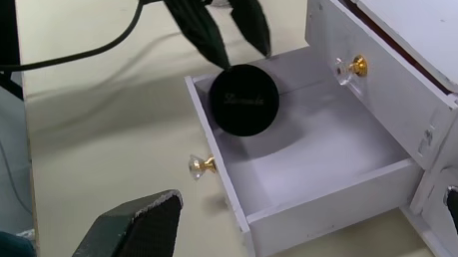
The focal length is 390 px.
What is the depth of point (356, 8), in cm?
26.6
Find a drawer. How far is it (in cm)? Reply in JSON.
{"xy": [326, 168], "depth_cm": 29.5}
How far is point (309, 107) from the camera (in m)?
0.337
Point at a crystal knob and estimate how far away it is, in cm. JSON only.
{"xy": [198, 164], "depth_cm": 27.2}
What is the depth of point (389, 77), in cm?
22.9
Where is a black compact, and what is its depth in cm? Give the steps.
Position in the image: (242, 94)
Endpoints: (243, 65), (243, 135)
Size in pixels = 135 − 65 = 70 px
True size ≈ 5.1 cm
Distance = focal length × true size / size in pixels = 390 × 5.1 / 70 = 28.4 cm
